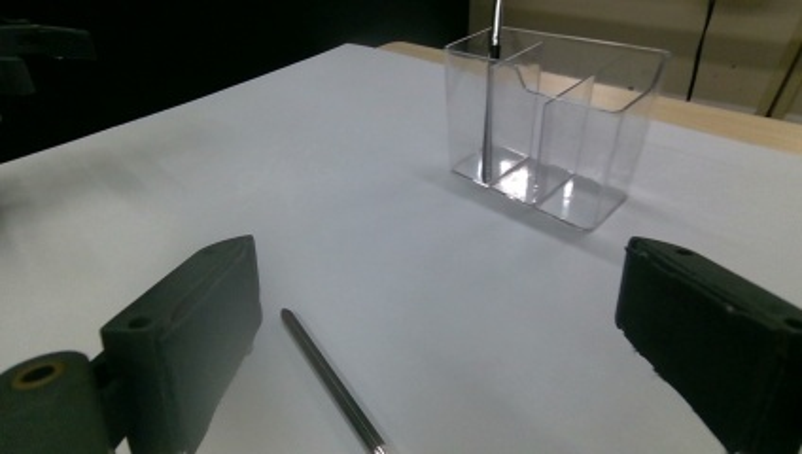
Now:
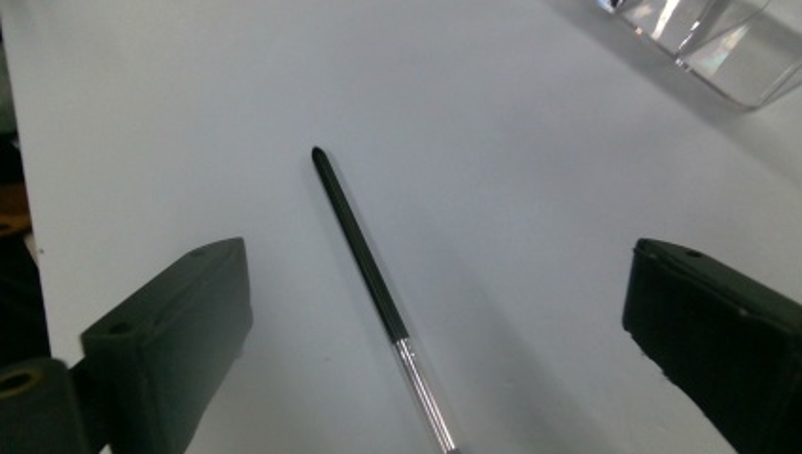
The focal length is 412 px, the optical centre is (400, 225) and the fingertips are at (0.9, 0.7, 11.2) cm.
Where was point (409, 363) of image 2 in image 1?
out of view
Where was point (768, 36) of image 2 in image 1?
[581, 186]
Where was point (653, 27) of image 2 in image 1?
[516, 191]
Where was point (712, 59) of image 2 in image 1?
[557, 204]
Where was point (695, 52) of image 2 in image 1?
[544, 202]
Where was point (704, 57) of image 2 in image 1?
[552, 204]
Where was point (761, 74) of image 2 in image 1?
[587, 208]
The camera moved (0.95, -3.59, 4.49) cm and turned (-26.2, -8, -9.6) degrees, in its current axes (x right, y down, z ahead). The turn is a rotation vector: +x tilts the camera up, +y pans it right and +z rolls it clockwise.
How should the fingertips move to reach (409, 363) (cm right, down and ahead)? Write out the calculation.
Same point in image 1: out of view, so can't triangulate
Depth ≈ 15.6 cm
Right of the camera = (x − centre x) × depth / focal length = (409 − 400) × 15.6 / 412 = 0.3 cm
Down from the camera = (y − centre y) × depth / focal length = (363 − 225) × 15.6 / 412 = 5.2 cm
From the fingertips = (right, down, depth) − fingertips = (0.3, 5.2, 15.6) − (0.9, 0.7, 11.2) = (-0.6, 4.5, 4.4) cm
Would closing now pinch that exact spot? no
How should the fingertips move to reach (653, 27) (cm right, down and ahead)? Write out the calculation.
Same point in image 1: (516, 191)
Lens distortion: small, but the point shifts too little to triangulate reliably
Depth ≈ 20.4 cm
Right of the camera ≈ 12.7 cm
Down from the camera ≈ -9.9 cm
From the fingertips = (right, down, depth) − fingertips = (12.7, -9.9, 20.4) − (0.9, 0.7, 11.2) = (11.8, -10.6, 9.2) cm
Would closing now pinch that exact spot? no
